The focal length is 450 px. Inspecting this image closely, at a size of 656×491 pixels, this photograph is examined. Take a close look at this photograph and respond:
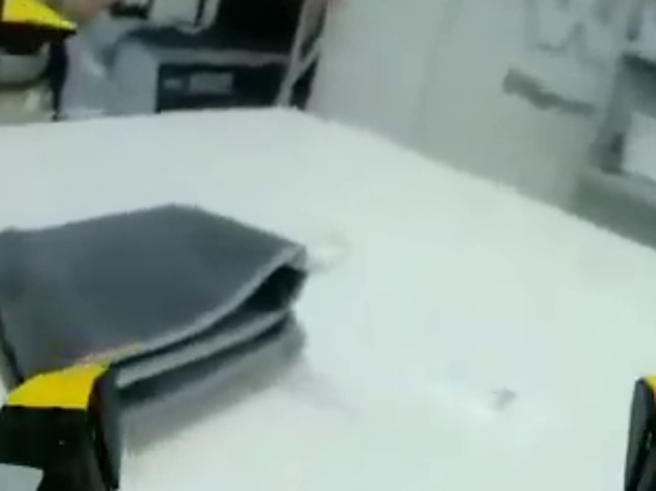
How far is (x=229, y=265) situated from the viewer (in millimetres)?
259

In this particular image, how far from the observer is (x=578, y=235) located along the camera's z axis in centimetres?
65.6

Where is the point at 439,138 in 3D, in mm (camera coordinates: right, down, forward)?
(647, -614, 2499)

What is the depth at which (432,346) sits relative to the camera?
34.3cm

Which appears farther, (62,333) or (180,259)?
(180,259)

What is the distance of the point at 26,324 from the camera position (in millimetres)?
182

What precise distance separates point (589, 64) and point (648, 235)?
0.973 m

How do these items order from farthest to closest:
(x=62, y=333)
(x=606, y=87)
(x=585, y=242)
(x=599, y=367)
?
(x=606, y=87) → (x=585, y=242) → (x=599, y=367) → (x=62, y=333)

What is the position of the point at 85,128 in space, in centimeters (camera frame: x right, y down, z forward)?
(-38.3, -16.9, 61.1)

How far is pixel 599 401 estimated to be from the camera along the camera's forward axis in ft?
0.983

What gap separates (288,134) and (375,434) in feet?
2.215

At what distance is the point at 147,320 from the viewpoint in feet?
0.692

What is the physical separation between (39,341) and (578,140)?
2.471 meters

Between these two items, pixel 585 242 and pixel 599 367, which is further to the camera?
pixel 585 242

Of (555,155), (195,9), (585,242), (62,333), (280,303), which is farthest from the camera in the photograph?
(195,9)

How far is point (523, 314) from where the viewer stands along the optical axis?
0.410 metres

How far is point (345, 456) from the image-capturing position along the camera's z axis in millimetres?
236

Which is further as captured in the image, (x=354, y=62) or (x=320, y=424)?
(x=354, y=62)

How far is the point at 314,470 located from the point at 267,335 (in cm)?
8.7

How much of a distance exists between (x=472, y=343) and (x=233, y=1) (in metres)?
3.836

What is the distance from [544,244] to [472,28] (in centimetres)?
207.6

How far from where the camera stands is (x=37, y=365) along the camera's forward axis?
0.168 meters

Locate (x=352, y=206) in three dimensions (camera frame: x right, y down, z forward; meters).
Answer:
(0.031, -0.050, 0.576)
